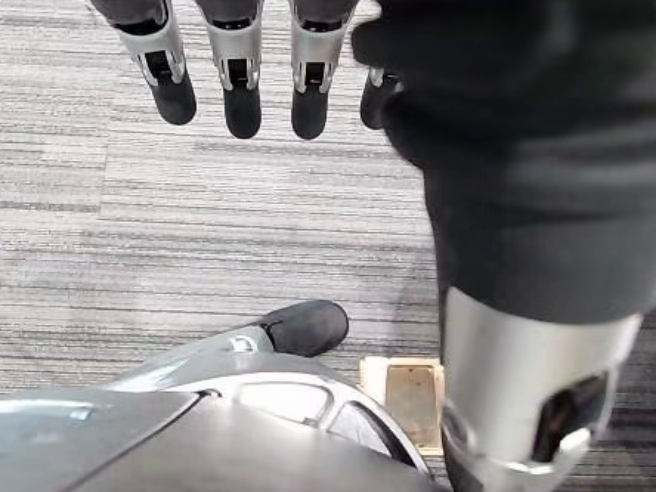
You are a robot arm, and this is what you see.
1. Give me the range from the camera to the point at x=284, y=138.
24.1 in
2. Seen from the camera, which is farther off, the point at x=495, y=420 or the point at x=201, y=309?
The point at x=201, y=309
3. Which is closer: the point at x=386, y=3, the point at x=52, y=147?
The point at x=386, y=3
